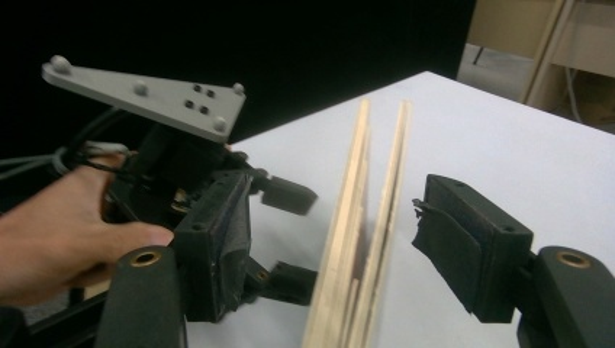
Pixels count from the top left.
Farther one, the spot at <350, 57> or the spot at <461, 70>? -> spot at <461, 70>
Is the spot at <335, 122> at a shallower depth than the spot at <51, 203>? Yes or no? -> no
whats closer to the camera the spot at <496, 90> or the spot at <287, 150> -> spot at <287, 150>
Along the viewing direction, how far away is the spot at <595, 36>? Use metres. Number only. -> 1.20
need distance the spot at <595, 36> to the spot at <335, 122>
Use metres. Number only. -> 1.39
